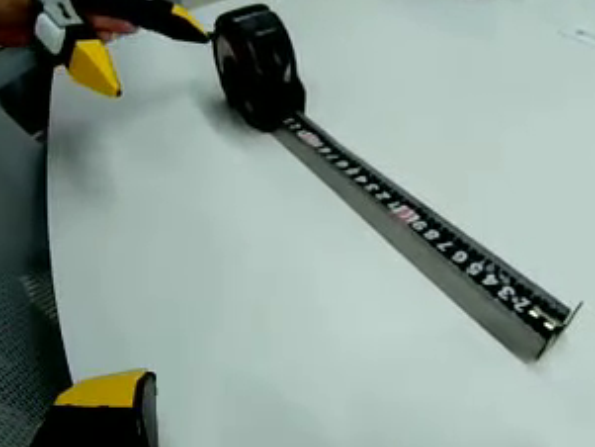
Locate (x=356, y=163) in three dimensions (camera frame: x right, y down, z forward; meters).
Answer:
(0.037, -0.038, 0.260)

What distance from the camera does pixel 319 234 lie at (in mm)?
232

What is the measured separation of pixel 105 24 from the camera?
31.6cm

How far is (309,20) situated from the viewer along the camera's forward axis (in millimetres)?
491

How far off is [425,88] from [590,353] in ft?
0.84

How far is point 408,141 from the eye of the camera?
281 mm

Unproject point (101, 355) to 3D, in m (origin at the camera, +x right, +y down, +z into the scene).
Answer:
(-0.104, 0.070, 0.196)

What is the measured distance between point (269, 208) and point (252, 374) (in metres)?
0.11

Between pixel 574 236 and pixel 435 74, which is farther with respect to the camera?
pixel 435 74

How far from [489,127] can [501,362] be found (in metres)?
0.19

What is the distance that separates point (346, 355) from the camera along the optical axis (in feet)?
0.58

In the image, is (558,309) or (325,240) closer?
(558,309)

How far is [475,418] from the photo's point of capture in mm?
142

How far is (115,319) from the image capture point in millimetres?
212

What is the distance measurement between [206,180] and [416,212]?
0.479ft

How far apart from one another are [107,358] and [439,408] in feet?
0.52

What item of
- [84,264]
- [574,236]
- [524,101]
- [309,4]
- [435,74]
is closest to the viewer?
[574,236]

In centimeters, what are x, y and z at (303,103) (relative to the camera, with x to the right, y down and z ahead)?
(0.3, -9.0, 31.0)

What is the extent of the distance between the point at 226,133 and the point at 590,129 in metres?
0.28

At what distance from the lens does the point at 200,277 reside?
22.3 cm

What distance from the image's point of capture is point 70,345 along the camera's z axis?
20.4 centimetres

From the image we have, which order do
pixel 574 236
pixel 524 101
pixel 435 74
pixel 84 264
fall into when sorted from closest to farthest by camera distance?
pixel 574 236, pixel 84 264, pixel 524 101, pixel 435 74
